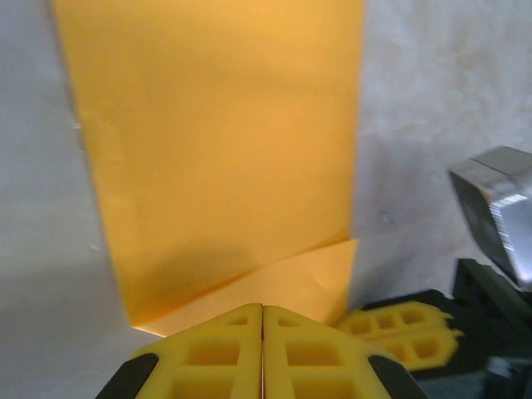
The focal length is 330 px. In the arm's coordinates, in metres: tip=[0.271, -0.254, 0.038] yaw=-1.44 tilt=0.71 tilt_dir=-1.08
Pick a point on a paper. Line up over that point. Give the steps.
Paper: pixel (217, 105)
Going straight down, the gripper lands at: (217, 288)
Offset right in the picture: about 0.001 m
Offset up in the picture: about 0.060 m
Picture right, in the arm's axes = (cos(yaw), sin(yaw)) = (cos(-1.44), sin(-1.44)) = (0.130, -0.991)
Picture up, in the arm's axes = (-sin(yaw), cos(yaw)) = (0.991, 0.130)
Move = offset right * picture right + offset up * picture up = 0.001 * (0.130, -0.991) + 0.060 * (0.991, 0.130) = (0.060, 0.007) m
Target = tip + move = (0.271, -0.254) + (0.060, 0.007) = (0.331, -0.247) m
Distance to move = sqrt(0.060^2 + 0.007^2) = 0.060 m
Lined up already (within 0.02 m)? 0.060 >= 0.02, so no
